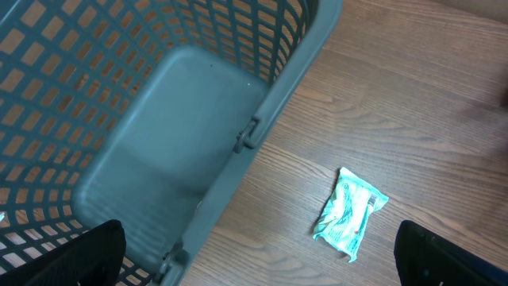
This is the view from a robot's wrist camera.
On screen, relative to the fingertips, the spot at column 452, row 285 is lower.
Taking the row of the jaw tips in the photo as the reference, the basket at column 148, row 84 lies above it.
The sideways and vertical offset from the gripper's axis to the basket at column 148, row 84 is 193 mm to the left and 36 mm down.
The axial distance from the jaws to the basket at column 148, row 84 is 395 mm.
